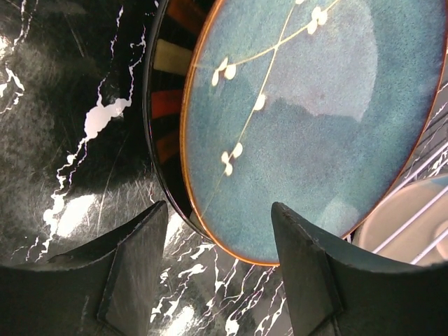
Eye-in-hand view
To get the teal plate @ (308, 119) out of the picture by the shortest sideways route, do I slide it left or right? right
Suppose a robot must pull the teal plate @ (308, 119), not push it, so it lines up with the image centre. Which side of the teal plate @ (308, 119) should the gripper hold, right or left? left
